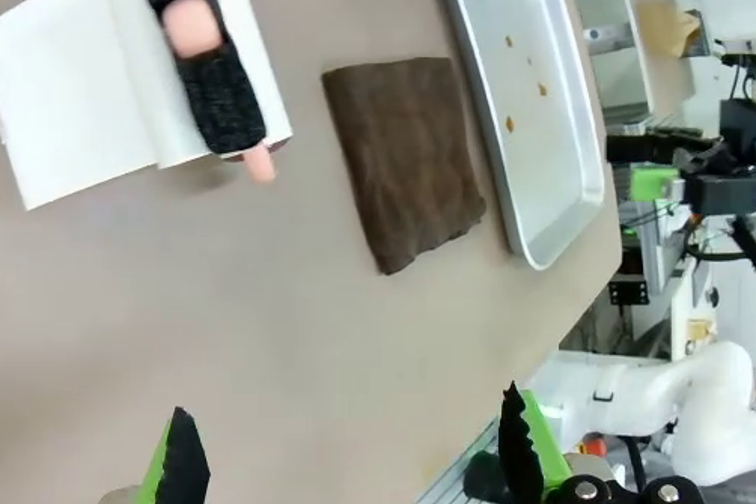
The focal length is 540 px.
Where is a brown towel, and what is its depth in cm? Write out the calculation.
Position in the image: (396, 113)
Edges: (384, 64), (434, 247)
Span in pixels = sqrt((434 - 384)^2 + (247 - 64)^2) = 190 px
Actual span: about 16.2 cm
Depth = focal length * actual span / span in pixels = 540 * 16.2 / 190 = 46.0 cm
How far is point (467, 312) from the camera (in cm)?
52.6
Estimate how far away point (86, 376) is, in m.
0.275
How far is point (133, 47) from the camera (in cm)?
20.3
